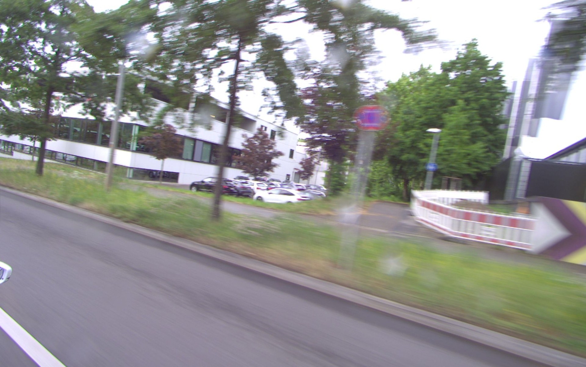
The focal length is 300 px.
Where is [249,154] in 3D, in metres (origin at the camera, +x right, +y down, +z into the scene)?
(-3.88, -3.10, 26.17)

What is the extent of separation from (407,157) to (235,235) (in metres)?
17.1

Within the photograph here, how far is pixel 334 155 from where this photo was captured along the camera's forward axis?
15601 mm

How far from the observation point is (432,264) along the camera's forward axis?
588 cm

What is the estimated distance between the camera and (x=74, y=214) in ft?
28.1

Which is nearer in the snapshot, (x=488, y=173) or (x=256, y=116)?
(x=256, y=116)

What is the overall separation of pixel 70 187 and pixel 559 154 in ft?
127

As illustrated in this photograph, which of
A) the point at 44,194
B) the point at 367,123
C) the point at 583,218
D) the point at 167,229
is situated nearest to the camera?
the point at 367,123

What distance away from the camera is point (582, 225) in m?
8.35

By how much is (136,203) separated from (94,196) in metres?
1.42

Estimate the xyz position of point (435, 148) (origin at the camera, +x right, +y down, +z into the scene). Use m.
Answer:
(9.58, -2.83, 20.36)

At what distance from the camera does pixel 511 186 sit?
14.1m

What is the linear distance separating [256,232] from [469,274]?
4.20 m

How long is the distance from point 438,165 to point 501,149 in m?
6.78

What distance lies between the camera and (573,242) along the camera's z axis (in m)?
8.43

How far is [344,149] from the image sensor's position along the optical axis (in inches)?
724

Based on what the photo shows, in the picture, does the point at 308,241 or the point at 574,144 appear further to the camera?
the point at 574,144

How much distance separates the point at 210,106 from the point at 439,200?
1198 cm

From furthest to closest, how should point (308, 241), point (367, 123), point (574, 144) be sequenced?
point (574, 144)
point (308, 241)
point (367, 123)

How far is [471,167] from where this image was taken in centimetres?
1970

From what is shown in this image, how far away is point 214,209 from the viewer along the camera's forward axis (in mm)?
8296

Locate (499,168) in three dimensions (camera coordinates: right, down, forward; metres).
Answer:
(11.93, -1.31, 17.48)

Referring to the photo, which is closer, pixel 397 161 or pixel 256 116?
pixel 256 116
